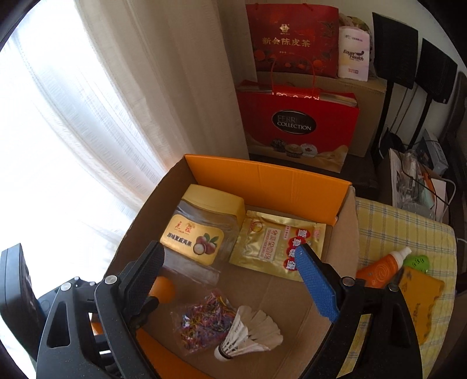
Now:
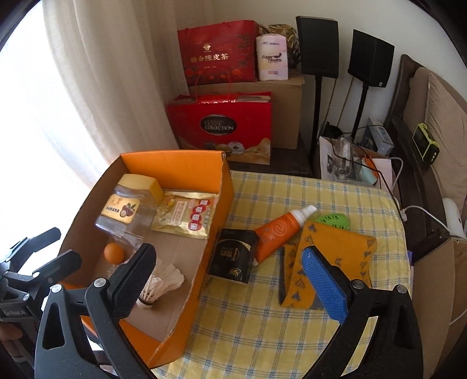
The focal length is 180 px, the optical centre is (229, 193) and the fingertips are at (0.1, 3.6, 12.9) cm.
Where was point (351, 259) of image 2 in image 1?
[426, 303]
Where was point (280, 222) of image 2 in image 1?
[384, 266]
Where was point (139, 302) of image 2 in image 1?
[218, 353]
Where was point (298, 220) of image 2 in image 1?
[398, 265]
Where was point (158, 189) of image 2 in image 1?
[242, 212]
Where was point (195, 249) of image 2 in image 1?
[292, 295]
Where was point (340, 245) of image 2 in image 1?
[423, 291]
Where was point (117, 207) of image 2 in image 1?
[187, 238]
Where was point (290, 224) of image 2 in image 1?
[392, 269]
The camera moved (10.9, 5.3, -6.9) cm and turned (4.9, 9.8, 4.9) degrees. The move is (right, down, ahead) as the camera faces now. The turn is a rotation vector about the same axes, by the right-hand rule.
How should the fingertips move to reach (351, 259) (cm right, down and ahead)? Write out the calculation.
Match in image 1: (426, 303)
Lens distortion: too large to triangulate
Depth by eye ~ 19.3 cm
Right of the camera ~ 16.9 cm
Down from the camera ~ 9.2 cm
Offset = (right, down, depth) - fingertips = (16.9, 9.2, 19.3) - (0.1, 3.6, 12.9) = (16.8, 5.6, 6.4) cm
Between the fingers? no
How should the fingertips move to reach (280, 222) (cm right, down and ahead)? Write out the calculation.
Match in image 1: (384, 266)
Lens distortion: too large to triangulate
Depth by eye ~ 24.6 cm
Right of the camera ~ 7.3 cm
Down from the camera ~ 4.0 cm
Offset = (right, down, depth) - fingertips = (7.3, 4.0, 24.6) - (0.1, 3.6, 12.9) = (7.2, 0.4, 11.7) cm
Between the fingers? no
